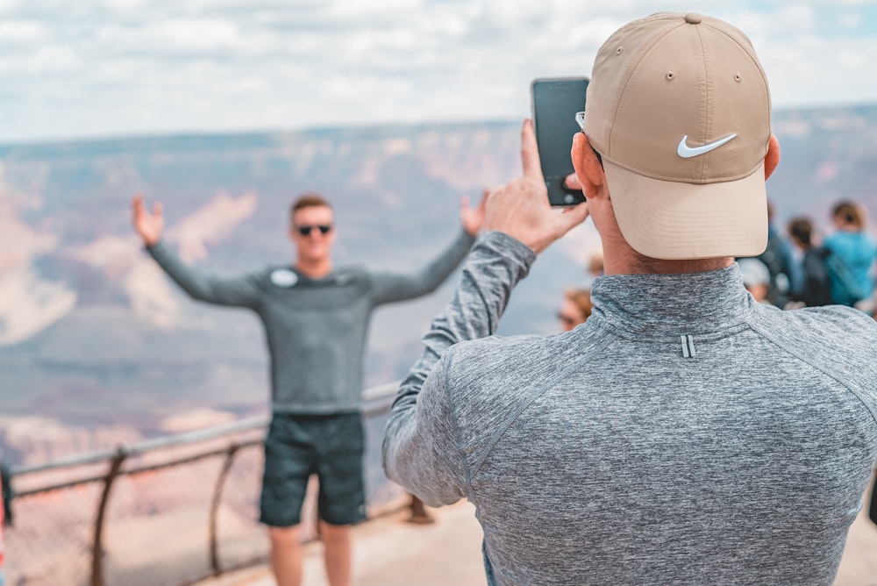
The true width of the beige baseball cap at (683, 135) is 0.16 metres.
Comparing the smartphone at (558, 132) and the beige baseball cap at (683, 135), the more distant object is the smartphone.
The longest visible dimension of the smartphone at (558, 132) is 0.15 metres.
